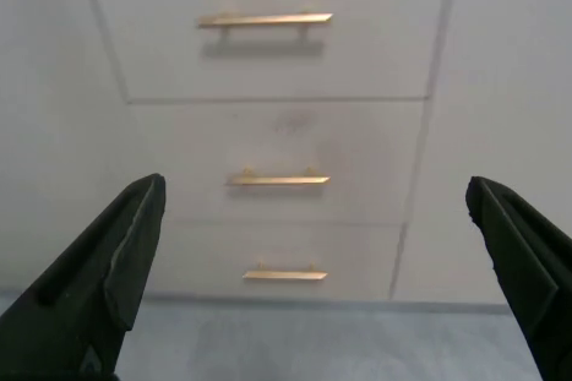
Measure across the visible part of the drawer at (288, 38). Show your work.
Physical span ≈ 37.1 cm
Edges: (110, 38), (432, 38)
Span in pixels = 432 - 110 = 322 px
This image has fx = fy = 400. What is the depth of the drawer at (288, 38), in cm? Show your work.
Depth = focal length * physical span / span in pixels = 400 * 37.1 / 322 = 46.1 cm
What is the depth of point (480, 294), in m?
0.729
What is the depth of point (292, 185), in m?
0.590
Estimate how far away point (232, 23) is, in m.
0.437
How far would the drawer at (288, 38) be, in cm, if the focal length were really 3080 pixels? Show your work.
Depth = focal length * physical span / span in pixels = 3080 * 37.1 / 322 = 354.9 cm
